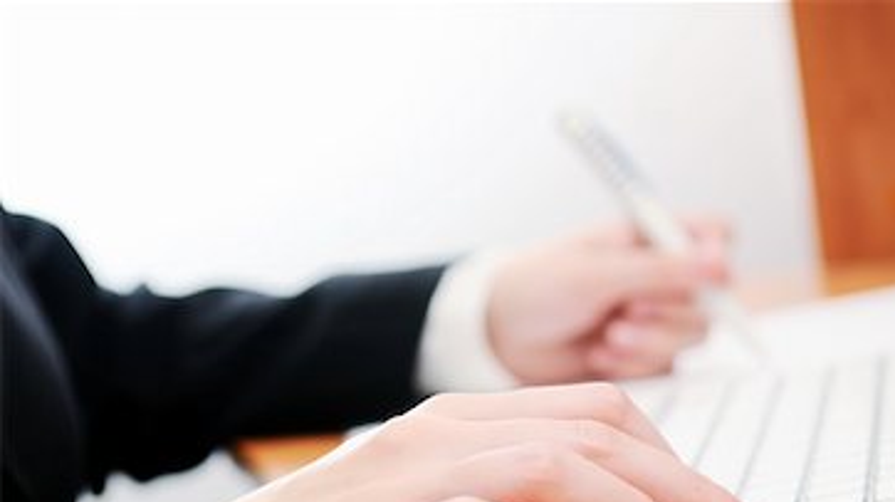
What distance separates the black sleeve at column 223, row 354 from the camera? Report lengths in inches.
about 46.6 inches
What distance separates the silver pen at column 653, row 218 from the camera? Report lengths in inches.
about 47.1 inches
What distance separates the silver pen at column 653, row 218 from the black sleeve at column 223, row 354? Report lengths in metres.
about 0.202 metres
